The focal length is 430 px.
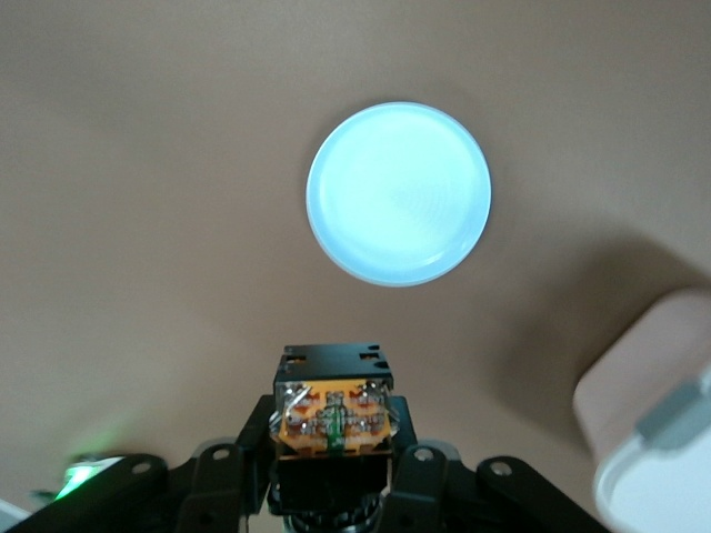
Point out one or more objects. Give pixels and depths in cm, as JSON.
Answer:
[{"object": "blue plate", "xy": [398, 195], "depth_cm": 45.1}, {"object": "box", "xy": [654, 433], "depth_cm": 35.2}, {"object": "orange switch", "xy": [333, 409], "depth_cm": 12.6}]

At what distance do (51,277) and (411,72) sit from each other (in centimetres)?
48.7

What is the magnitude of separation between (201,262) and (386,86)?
0.283 m

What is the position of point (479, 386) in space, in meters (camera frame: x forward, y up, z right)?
(0.529, -0.143, 0.148)

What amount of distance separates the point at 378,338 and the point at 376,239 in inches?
4.91

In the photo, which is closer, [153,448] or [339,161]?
[339,161]

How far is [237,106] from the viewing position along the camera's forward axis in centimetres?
43.5

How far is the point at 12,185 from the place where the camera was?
0.488 m

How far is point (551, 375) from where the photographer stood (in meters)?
0.515

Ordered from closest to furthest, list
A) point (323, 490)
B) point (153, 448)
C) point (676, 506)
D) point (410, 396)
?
point (323, 490) < point (676, 506) < point (410, 396) < point (153, 448)

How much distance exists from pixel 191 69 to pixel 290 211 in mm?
170

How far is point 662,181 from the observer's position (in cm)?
42.4

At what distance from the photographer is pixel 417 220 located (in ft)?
1.501

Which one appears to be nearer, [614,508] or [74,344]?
[614,508]

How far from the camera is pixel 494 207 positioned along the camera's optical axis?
44.9 cm

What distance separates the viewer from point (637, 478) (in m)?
0.369

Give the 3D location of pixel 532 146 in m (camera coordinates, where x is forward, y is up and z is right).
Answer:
(0.424, 0.124, 0.172)

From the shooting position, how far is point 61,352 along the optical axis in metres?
0.568
